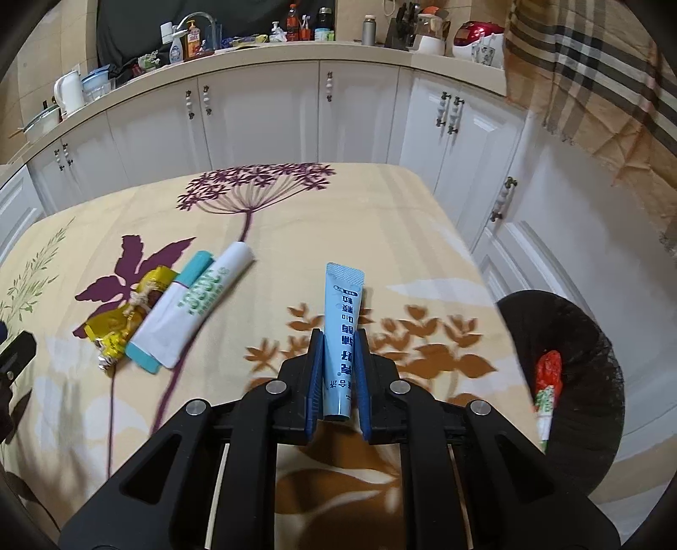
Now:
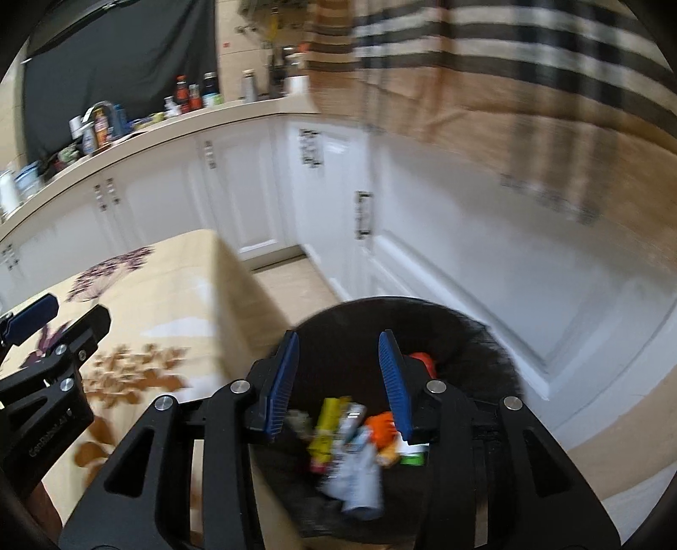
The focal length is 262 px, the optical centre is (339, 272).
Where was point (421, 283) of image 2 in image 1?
[543, 282]
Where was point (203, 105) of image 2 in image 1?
[314, 37]
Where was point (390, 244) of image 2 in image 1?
[522, 235]
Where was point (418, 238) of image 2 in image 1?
[558, 242]
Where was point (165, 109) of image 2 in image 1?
[271, 32]
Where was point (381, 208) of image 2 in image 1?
[524, 199]
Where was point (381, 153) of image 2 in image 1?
[543, 151]
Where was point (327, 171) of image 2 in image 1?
[462, 141]
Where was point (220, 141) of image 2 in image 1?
[344, 77]
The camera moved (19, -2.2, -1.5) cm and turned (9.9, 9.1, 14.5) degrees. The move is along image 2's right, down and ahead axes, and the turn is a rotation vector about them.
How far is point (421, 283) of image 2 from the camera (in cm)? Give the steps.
In image 1: (543, 282)
Lens distortion: too large to triangulate
Depth by eye ≈ 47.8 cm
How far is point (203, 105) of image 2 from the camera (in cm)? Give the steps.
In image 1: (314, 37)
Lens distortion: too large to triangulate
Depth by eye ≈ 113.3 cm
